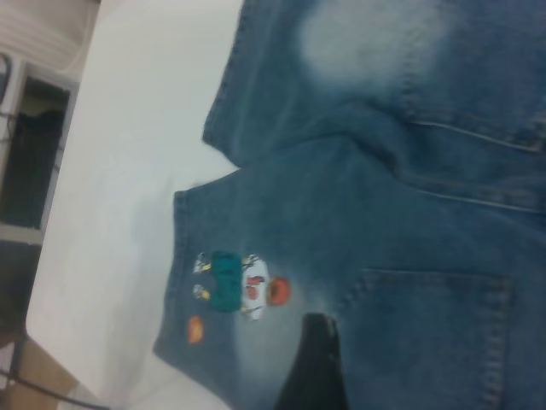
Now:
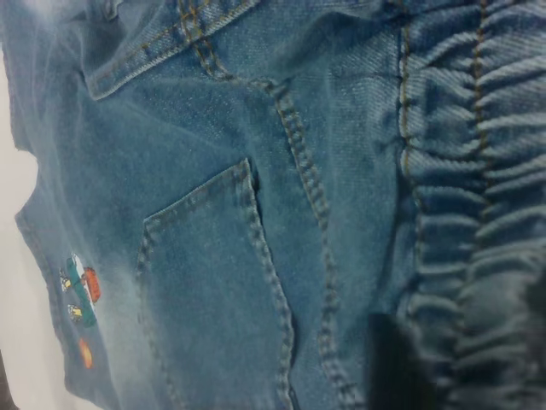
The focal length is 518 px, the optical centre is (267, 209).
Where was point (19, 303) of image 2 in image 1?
[100, 239]
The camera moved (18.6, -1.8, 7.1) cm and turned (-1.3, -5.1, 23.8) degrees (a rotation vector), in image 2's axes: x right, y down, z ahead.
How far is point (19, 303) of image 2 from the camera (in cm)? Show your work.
In image 1: (100, 239)
Lens distortion: small
Without the rotation = (100, 239) rotated by (1.3, 5.1, -23.8) degrees = (172, 281)
Disparity in x = 172 - 19 = 153 px
Pixels from centre = 172 - 267 = -95 px
Depth = (focal length * move right - pixels from centre * move ahead) / disparity = (518 * 18.6 - (-95) * 7.1) / 153 = (9634.8 - (-674.5)) / 153 = 10309.3 / 153 = 67.4 cm
